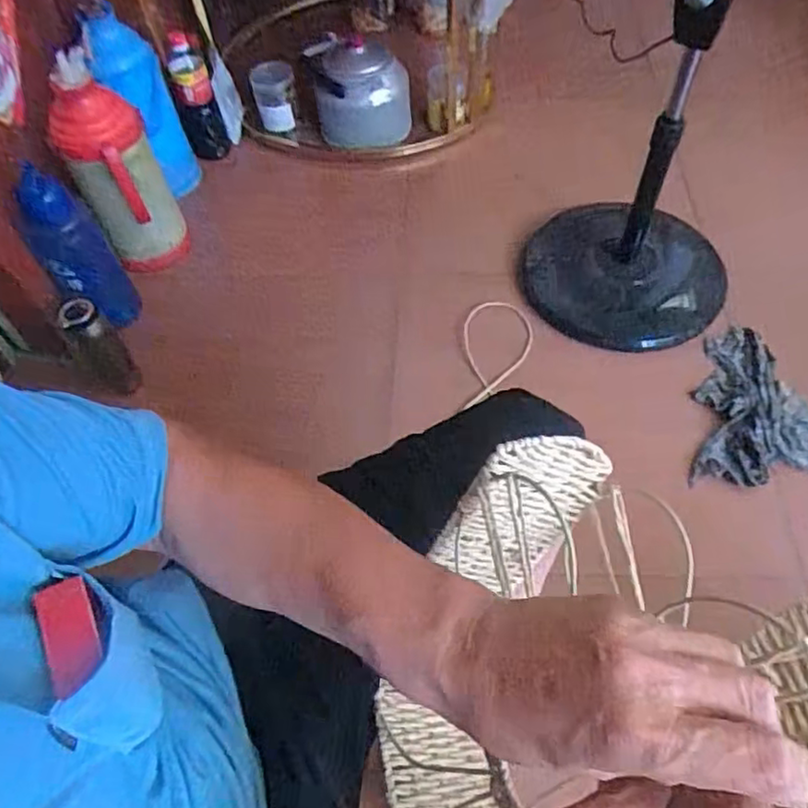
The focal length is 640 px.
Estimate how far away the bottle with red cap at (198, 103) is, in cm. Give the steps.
Endpoints: (174, 30), (214, 160)
True size ≈ 28.8 cm
Size in pixels = √((214 − 174)² + (160 − 30)²) = 136 px
Distance = focal length × true size ÷ size in pixels = 640 × 28.8 ÷ 136 = 135.5 cm
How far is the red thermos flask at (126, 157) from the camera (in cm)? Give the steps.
Endpoints: (56, 54), (180, 257)
True size ≈ 42.9 cm
Size in pixels = √((180 − 56)² + (257 − 54)²) = 238 px
Distance = focal length × true size ÷ size in pixels = 640 × 42.9 ÷ 238 = 115.4 cm
